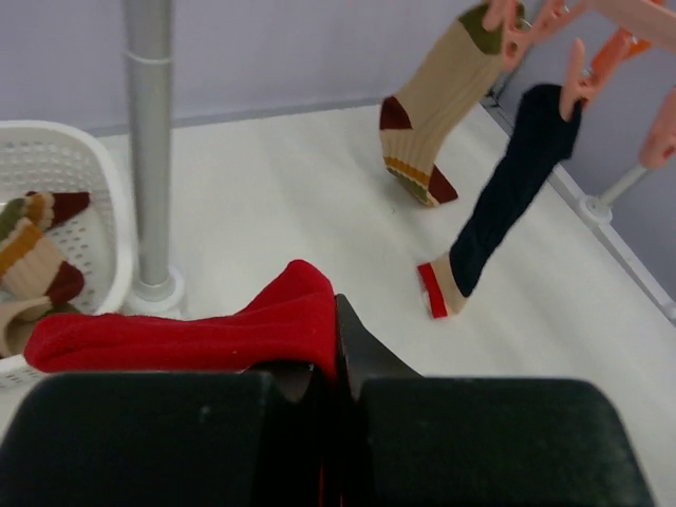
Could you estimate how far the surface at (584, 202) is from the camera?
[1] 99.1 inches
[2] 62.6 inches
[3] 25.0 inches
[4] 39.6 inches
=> [3] 25.0 inches
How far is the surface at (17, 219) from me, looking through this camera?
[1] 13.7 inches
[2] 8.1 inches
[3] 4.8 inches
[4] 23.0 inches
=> [1] 13.7 inches
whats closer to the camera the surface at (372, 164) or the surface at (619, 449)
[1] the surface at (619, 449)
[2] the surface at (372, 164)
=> [1] the surface at (619, 449)
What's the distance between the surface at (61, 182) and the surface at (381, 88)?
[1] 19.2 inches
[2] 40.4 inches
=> [1] 19.2 inches
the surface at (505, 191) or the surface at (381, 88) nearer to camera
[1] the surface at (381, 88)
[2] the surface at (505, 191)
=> [2] the surface at (505, 191)
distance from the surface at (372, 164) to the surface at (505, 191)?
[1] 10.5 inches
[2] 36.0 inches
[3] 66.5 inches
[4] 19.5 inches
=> [1] 10.5 inches
